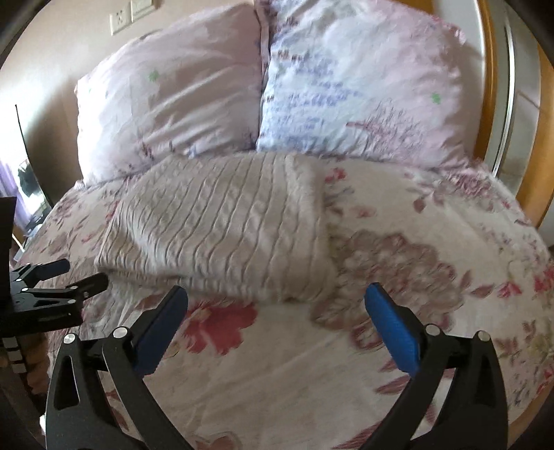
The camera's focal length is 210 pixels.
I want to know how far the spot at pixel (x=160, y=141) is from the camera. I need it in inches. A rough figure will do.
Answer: Roughly 14 inches.
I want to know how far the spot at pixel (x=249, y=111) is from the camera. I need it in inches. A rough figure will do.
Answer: Roughly 14 inches.
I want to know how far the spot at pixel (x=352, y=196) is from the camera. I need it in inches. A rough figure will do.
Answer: Roughly 10 inches.
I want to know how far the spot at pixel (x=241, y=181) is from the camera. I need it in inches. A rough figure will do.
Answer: Roughly 9 inches.
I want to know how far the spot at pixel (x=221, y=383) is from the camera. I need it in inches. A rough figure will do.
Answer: Roughly 4 inches.
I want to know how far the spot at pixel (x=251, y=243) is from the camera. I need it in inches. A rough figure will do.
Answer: Roughly 6 inches.
